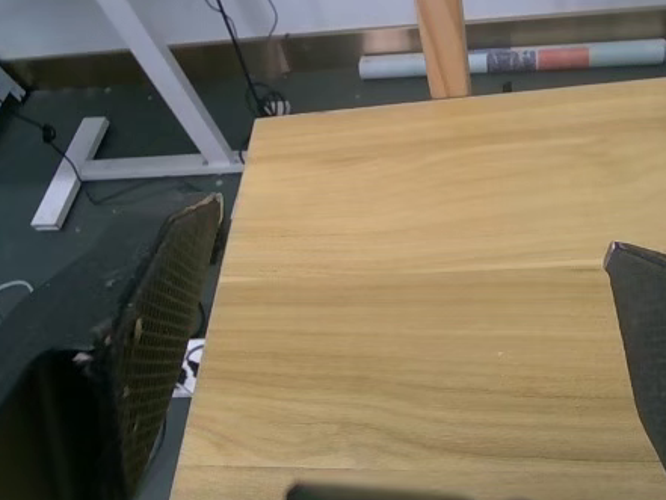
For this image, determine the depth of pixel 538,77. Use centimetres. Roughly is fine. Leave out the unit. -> 111
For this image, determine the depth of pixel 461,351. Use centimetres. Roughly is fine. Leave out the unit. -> 26
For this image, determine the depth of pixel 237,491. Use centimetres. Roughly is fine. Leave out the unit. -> 27
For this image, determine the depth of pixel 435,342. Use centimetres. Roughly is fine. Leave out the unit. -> 27
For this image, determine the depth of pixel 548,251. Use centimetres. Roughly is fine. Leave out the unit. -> 27
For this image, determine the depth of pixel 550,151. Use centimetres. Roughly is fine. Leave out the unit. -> 29
